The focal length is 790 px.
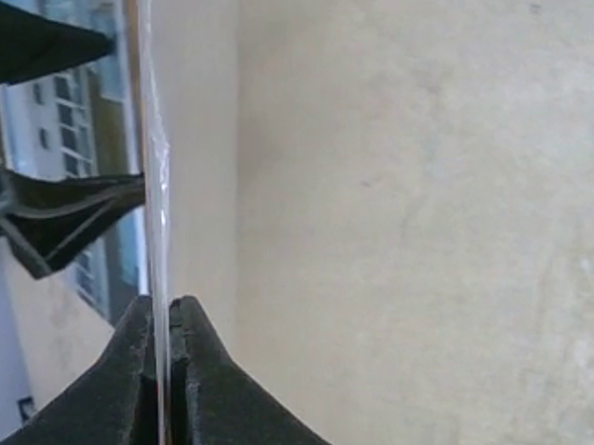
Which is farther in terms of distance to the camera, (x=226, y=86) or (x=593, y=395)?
(x=226, y=86)

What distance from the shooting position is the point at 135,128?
43.8 cm

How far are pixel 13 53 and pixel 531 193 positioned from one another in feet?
0.923

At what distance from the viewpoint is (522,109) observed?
232 mm

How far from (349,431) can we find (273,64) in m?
0.156

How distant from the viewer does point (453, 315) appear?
273 millimetres

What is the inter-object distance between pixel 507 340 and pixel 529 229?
3.8 cm

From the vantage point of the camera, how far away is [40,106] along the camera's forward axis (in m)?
0.583

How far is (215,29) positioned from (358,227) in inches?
4.53

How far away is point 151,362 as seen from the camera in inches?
4.12

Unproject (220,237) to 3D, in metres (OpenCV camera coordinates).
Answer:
(-0.039, 0.007, 0.390)

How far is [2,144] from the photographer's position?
70.1cm

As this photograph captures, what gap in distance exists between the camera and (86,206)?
0.371 m

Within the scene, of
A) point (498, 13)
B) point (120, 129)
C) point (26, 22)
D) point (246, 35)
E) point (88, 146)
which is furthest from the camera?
point (88, 146)

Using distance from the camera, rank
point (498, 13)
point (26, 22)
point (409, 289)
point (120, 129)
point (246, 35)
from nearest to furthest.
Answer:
point (498, 13) < point (409, 289) < point (246, 35) < point (26, 22) < point (120, 129)

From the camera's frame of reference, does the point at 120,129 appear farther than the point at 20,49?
Yes

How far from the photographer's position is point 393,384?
30.6 cm

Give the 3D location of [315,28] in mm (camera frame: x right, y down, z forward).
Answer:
(6, -72, 299)

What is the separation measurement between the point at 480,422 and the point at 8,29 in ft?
0.944

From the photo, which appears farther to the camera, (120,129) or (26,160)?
(26,160)

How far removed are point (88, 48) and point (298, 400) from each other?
22.3 centimetres

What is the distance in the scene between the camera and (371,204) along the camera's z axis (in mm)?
294

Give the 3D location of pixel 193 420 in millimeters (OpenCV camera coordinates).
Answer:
(-11, 21, 84)
